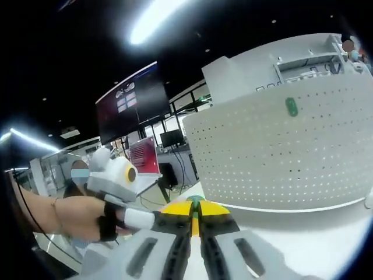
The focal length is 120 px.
Which is at a greater distance from the camera, the plate located at (280,157) or the spot at pixel (222,118)? Tell me briefly. The spot at pixel (222,118) is farther.
What depth does the camera see the spot at pixel (198,55) at? (in mm) No need to be exact. Tell me briefly. 2289mm, roughly.
I need to know which is nearer the camera, the spot at pixel (227,228) or the spot at pixel (265,86). Tell me briefly. The spot at pixel (227,228), I think.
From the camera's viewpoint, is the spot at pixel (194,138) closer in than the spot at pixel (273,157)? Yes or no? no
